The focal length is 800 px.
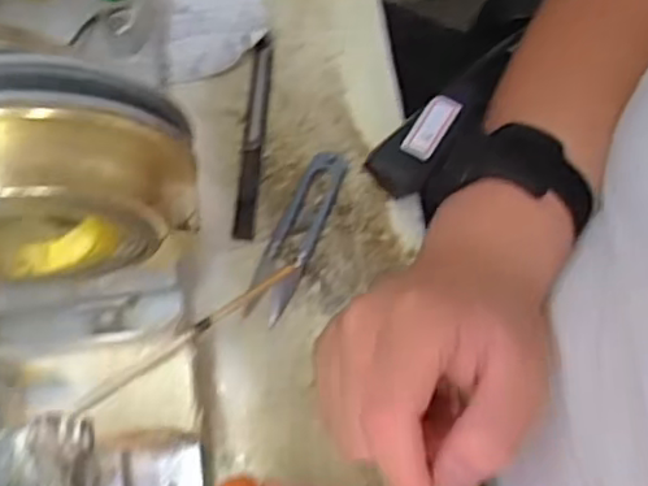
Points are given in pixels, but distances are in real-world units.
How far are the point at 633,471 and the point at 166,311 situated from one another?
223 millimetres

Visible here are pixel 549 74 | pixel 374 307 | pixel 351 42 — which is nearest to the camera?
pixel 374 307

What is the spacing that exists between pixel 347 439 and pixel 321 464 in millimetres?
64

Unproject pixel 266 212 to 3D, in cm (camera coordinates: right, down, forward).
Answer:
(-3.1, -1.7, 43.3)

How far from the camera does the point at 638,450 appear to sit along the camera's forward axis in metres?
0.346

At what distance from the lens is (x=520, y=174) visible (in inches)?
15.17

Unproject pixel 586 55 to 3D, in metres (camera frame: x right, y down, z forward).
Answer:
(0.133, -0.096, 0.412)

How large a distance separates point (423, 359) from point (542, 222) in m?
0.118

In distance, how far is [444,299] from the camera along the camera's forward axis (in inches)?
12.39

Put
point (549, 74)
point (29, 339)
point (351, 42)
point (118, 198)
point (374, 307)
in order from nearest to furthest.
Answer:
point (118, 198), point (374, 307), point (29, 339), point (549, 74), point (351, 42)

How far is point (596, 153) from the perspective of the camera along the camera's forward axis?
39.5 cm

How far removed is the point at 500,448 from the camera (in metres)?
0.308

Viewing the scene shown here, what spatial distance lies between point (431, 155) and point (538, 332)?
107 mm

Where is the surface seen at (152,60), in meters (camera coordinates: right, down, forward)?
(-0.099, -0.105, 0.456)

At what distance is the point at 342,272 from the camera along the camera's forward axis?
425 millimetres

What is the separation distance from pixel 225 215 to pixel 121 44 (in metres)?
0.109

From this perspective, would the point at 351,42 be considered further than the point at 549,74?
Yes

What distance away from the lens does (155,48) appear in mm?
460

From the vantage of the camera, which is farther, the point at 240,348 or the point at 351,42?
the point at 351,42

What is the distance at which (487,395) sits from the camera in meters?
0.313

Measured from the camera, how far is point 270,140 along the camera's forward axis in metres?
0.445

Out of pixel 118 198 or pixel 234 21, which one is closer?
pixel 118 198

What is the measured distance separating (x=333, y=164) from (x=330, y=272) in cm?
6.0
